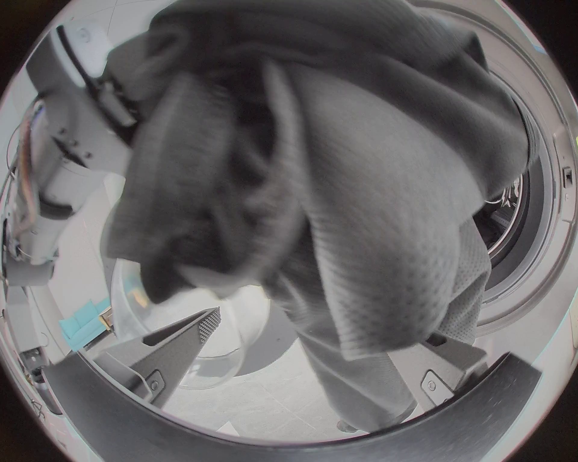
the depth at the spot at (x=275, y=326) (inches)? 10.1
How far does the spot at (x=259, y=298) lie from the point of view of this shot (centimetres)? 24.8
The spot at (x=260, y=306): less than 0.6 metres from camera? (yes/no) Yes
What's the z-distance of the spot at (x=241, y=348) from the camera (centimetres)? 25.1
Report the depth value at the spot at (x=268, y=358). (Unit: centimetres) 26.5
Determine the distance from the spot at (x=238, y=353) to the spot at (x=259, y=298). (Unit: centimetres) 13.8
